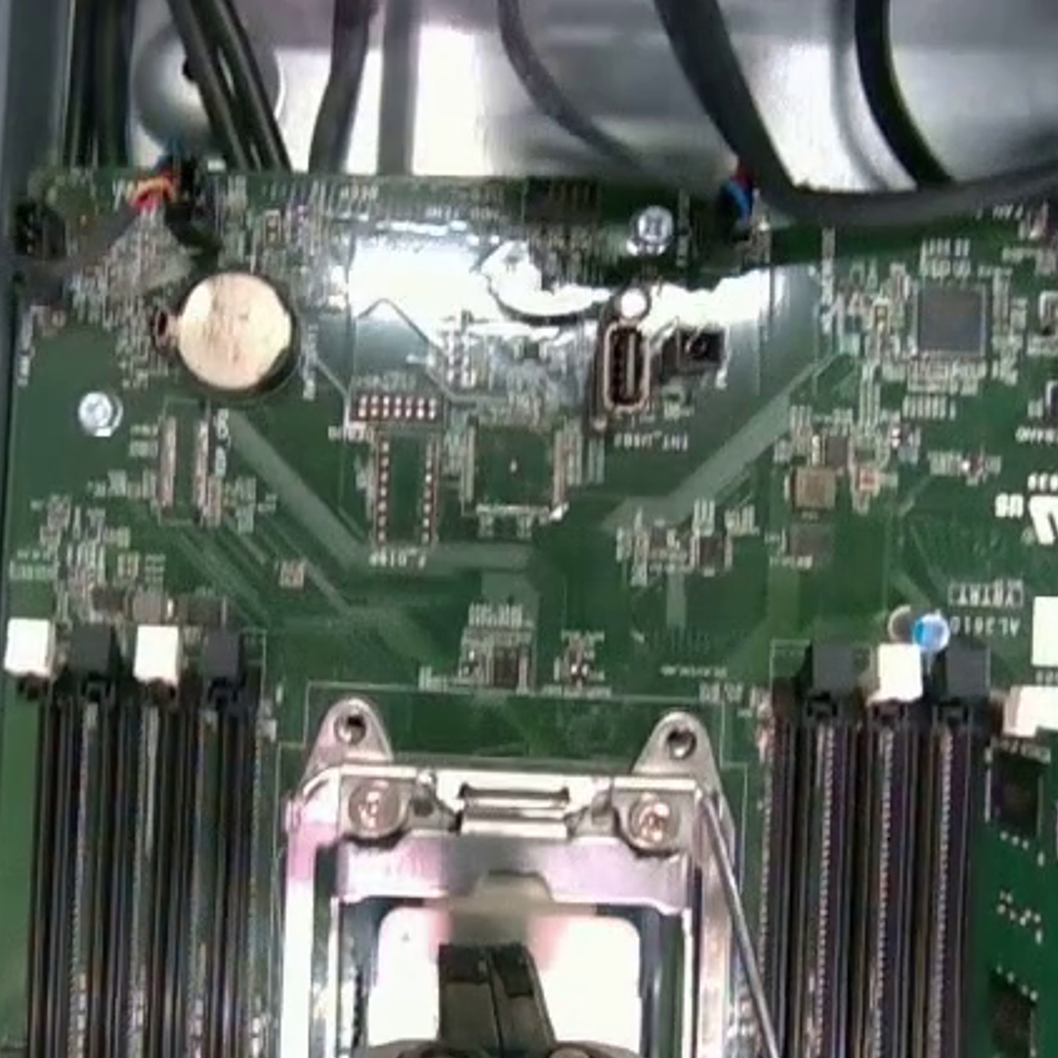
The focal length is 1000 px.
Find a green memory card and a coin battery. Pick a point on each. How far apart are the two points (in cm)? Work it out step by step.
Green memory card: pixel (1029, 956), depth ≈ 14.7 cm
Coin battery: pixel (234, 334), depth ≈ 16.6 cm
Offset across the image ≈ 15.7 cm
Depth offset = 16.6 − 14.7 = 1.9 cm
Total distance = √(offset across the image² + depth offset²) = √(15.7² + 1.9²) = 15.8 cm
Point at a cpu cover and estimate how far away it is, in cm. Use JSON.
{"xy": [507, 821], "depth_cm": 16.4}
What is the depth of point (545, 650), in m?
0.170
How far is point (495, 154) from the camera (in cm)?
18.6
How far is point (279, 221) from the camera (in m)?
0.173
